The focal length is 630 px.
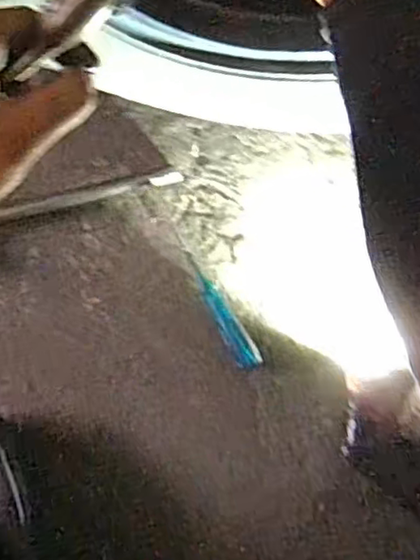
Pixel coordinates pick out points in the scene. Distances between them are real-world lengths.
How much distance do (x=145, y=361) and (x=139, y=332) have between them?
0.04m

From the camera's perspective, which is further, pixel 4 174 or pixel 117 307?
pixel 117 307

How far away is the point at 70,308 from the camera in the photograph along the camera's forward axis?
0.78 m

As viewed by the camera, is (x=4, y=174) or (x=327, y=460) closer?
(x=4, y=174)

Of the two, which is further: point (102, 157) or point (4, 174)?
point (102, 157)

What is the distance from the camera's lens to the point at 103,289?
0.78m

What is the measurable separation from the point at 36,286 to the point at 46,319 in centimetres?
4.2

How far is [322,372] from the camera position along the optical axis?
2.488 ft

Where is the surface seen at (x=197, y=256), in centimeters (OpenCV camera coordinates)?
(-1.6, -2.9, 77.4)

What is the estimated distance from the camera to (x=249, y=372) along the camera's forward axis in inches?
30.82

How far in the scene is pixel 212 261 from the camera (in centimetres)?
78.3

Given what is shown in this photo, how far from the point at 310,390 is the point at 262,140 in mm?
310

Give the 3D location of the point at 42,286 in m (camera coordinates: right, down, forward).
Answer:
(-0.208, 0.007, 0.774)

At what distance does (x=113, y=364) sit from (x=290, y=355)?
21.2 cm

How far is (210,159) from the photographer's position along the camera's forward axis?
80.5 centimetres

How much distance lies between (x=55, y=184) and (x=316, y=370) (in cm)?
38.7

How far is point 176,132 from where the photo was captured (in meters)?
0.80

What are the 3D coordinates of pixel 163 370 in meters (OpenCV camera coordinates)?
(-0.058, 0.106, 0.789)

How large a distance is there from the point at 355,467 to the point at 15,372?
400 millimetres

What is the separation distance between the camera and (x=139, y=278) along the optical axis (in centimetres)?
78.6

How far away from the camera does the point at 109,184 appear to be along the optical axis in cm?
77.2
